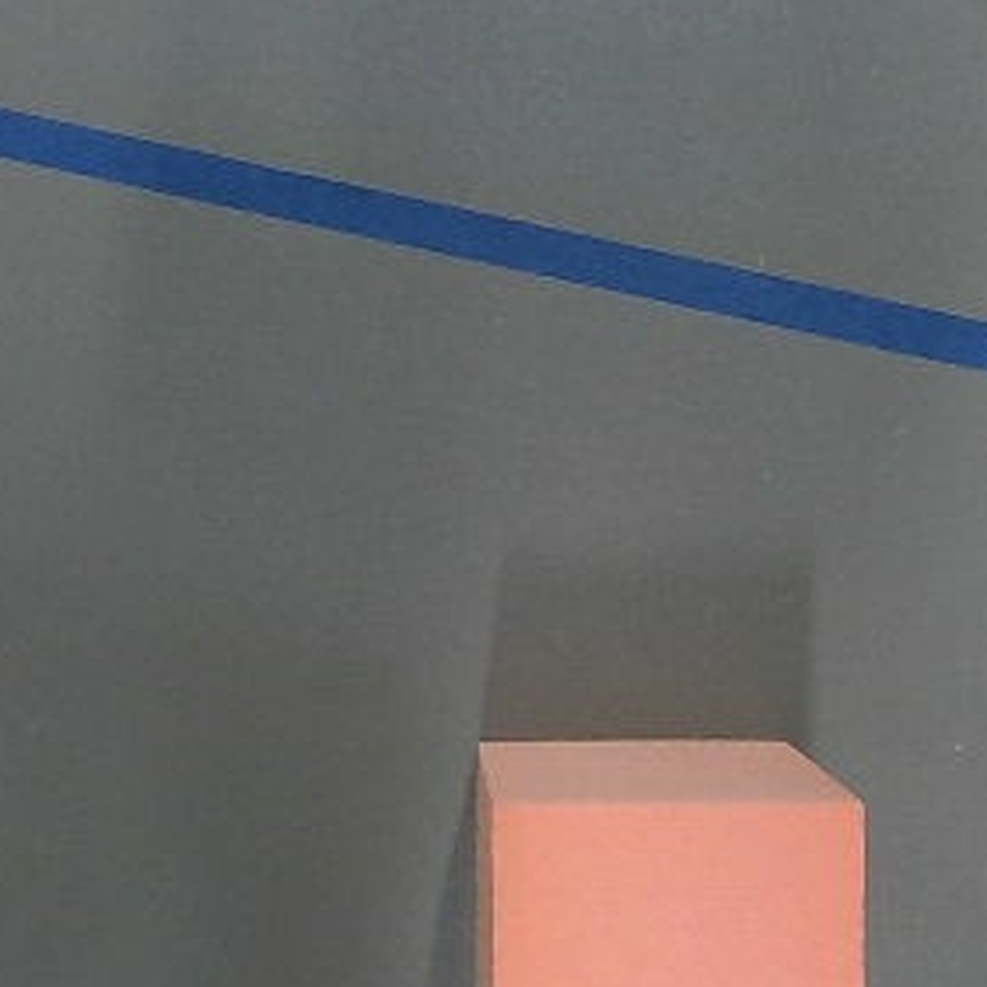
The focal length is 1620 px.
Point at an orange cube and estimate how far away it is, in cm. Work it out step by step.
Location: (670, 880)
Edge pixels: (481, 957), (862, 957)
Apparent span = 862 - 481 = 381 px
Real span ≈ 6.4 cm
Depth = focal length × real span / apparent span = 1620 × 6.4 / 381 = 27.2 cm
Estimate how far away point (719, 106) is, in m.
0.336
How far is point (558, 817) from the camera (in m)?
0.272
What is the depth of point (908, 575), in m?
0.333
